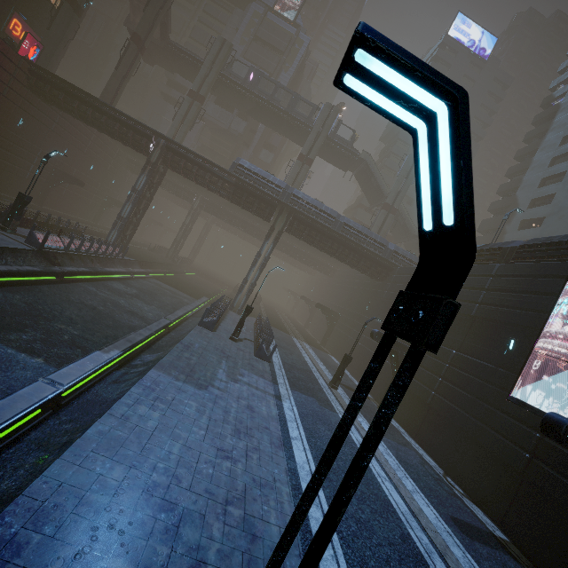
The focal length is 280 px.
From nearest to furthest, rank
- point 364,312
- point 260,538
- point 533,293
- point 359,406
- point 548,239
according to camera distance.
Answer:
point 359,406 → point 260,538 → point 533,293 → point 548,239 → point 364,312

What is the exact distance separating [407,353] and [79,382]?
9626 mm

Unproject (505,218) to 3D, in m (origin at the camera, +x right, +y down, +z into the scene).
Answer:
(17.92, -5.28, 22.98)

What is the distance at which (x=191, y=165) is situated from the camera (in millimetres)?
27578

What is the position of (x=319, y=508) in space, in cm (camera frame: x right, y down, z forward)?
(89, 569, 718)

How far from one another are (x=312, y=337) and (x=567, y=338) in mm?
31389

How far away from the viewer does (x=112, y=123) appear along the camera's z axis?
2664cm

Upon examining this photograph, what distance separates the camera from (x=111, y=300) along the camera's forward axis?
1788 centimetres

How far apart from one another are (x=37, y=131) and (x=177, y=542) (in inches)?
1570

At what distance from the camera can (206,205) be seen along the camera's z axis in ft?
155

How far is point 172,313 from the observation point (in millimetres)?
18984

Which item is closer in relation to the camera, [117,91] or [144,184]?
[144,184]

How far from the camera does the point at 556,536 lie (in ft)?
31.8

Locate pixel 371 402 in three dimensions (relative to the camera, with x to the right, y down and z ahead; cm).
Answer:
(647, 877, 2102)

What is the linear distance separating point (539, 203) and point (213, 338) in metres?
43.0

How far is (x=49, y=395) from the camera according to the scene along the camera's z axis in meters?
6.89

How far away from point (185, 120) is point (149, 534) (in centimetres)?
4287

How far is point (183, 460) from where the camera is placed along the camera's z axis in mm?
6508

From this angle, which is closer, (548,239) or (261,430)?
(261,430)

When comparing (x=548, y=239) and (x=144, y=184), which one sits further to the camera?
(x=144, y=184)

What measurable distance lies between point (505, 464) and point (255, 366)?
1203cm

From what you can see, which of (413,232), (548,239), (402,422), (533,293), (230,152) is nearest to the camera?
(533,293)

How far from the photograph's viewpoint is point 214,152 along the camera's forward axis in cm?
5166
